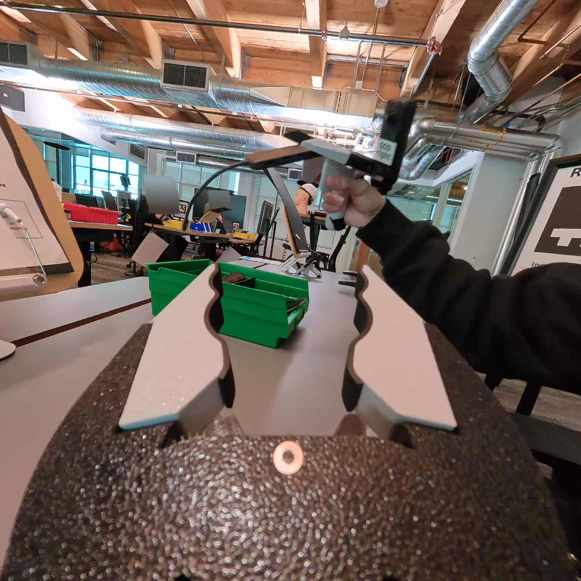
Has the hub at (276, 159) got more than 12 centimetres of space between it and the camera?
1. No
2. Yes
2. Yes

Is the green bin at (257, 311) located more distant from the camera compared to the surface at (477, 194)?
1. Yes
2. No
2. No

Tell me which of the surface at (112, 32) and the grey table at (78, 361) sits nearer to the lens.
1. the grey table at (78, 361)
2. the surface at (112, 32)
1. the grey table at (78, 361)

